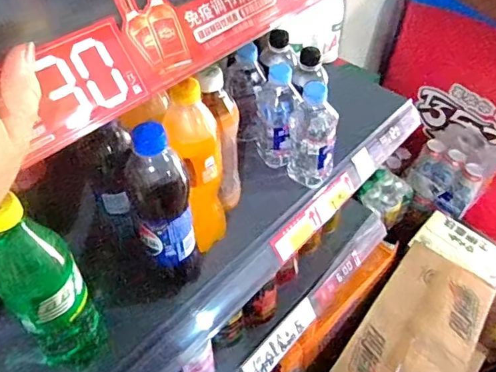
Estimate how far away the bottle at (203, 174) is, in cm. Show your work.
Endpoints: (178, 84), (222, 238)
Real size ≈ 18.2 cm
Size in pixels = √((222 − 178)² + (238 − 84)²) = 160 px
Focal length ≈ 470 px
Depth = focal length × real size / size in pixels = 470 × 18.2 / 160 = 53.5 cm
